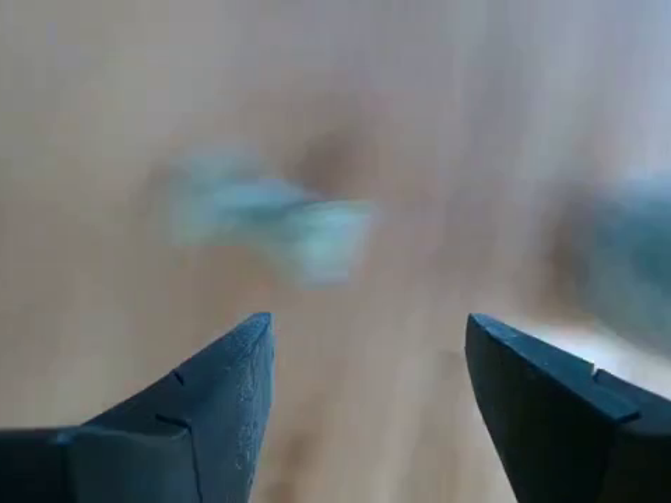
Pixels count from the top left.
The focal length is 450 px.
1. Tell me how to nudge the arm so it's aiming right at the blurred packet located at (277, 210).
Left: 0.030 m / up: 0.013 m
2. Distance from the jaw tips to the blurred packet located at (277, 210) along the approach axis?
0.061 m
